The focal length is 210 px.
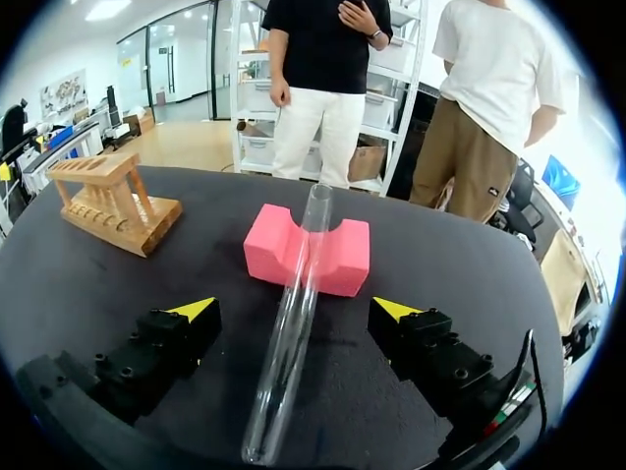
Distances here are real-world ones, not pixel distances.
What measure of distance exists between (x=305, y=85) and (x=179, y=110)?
13.089 ft

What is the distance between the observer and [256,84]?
1.00 metres

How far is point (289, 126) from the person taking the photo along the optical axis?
2.706 feet

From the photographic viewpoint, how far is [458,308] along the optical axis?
0.15 m

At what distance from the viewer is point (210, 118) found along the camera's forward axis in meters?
2.83

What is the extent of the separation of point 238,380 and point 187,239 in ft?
0.42

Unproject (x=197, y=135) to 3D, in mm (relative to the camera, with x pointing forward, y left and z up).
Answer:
(2302, 1585, 1376)

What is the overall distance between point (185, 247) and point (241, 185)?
107 millimetres

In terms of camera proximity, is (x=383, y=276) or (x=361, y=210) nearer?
(x=383, y=276)

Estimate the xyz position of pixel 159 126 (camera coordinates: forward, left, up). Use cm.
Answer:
(263.7, 278.0, 198.2)

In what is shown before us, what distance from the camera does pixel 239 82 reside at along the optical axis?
1.03 meters

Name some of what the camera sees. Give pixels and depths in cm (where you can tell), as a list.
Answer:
- pink block (343, 260): 12.4 cm
- rack (113, 201)
- tube (287, 352)
- table (87, 293)

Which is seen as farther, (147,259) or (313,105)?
(313,105)

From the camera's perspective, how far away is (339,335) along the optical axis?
0.13 metres

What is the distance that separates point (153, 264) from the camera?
0.14 m

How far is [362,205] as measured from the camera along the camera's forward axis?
0.769ft

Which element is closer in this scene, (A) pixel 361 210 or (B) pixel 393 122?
(A) pixel 361 210

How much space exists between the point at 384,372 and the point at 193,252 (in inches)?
6.80
